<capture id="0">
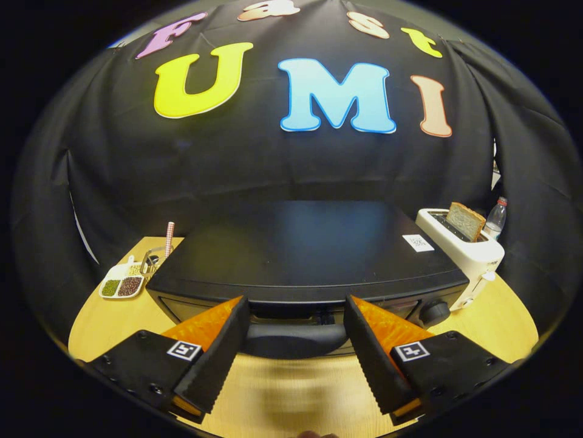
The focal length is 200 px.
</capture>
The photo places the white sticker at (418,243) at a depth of 19.6 cm.
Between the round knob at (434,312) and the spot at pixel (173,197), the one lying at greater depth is the spot at pixel (173,197).
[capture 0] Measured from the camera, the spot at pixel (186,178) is 48.9 cm away.
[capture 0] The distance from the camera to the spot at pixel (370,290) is 13.6 cm.
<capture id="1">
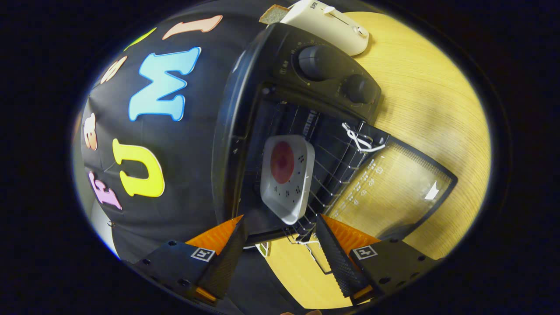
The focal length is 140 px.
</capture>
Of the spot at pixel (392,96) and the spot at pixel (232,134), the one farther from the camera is the spot at pixel (392,96).
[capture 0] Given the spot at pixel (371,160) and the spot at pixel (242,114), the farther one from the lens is the spot at pixel (371,160).
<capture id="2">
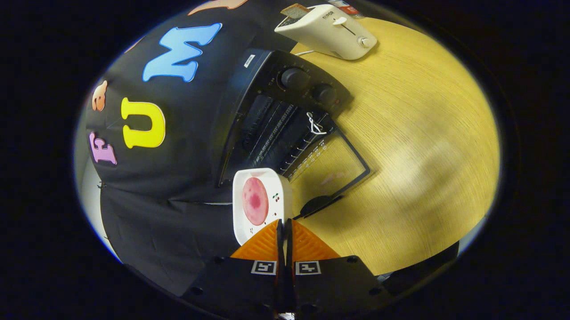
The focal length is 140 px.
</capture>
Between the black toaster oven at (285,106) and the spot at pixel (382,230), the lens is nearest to the spot at pixel (382,230).
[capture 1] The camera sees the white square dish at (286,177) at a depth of 23.1 cm.
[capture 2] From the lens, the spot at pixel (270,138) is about 36.1 cm away.
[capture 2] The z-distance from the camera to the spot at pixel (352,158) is 24.5 cm.
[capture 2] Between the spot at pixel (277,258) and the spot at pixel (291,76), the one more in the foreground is the spot at pixel (277,258).
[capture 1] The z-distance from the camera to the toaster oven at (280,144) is 25.2 cm.
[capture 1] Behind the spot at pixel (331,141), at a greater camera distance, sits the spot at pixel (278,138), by 6.5 cm.
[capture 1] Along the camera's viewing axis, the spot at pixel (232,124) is 9.2 cm out.
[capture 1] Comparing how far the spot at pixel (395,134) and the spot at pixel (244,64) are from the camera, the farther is the spot at pixel (395,134).
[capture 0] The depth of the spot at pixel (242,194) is 53.0 cm.
